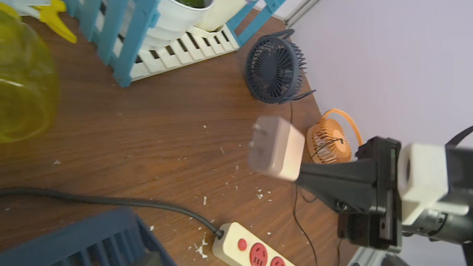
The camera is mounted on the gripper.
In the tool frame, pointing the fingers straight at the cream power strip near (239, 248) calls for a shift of 4.3 cm left and 21.7 cm down.
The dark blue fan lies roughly 43.1 cm from the fingertips.
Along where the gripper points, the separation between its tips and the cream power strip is 16.8 cm.
